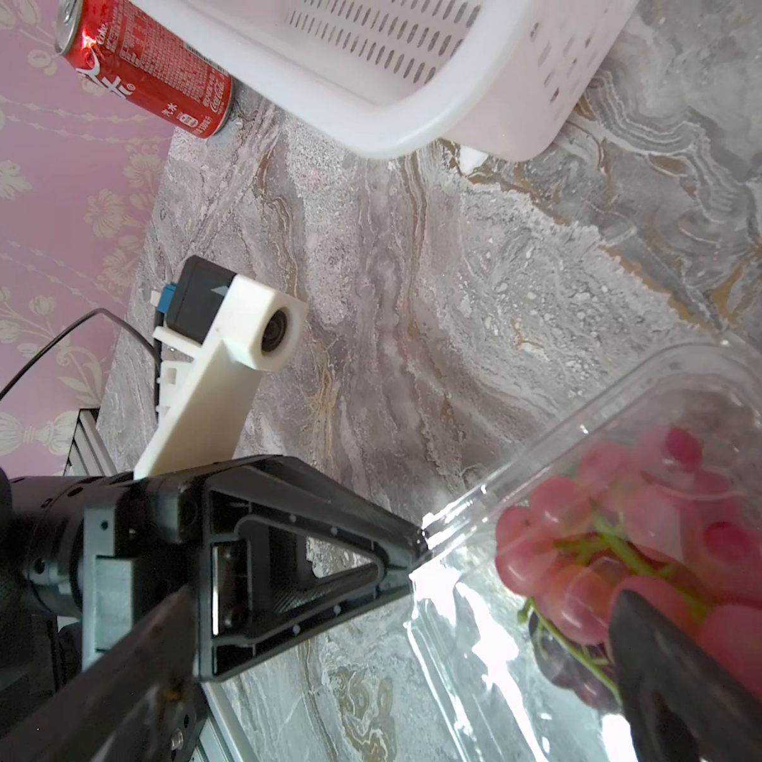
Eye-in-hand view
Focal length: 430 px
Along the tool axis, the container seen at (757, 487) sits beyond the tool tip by 5.3cm.
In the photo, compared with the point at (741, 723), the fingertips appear higher.
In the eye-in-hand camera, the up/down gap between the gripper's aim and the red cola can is 14.7cm up.
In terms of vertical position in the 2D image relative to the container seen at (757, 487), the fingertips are further down.
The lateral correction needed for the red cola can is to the left.
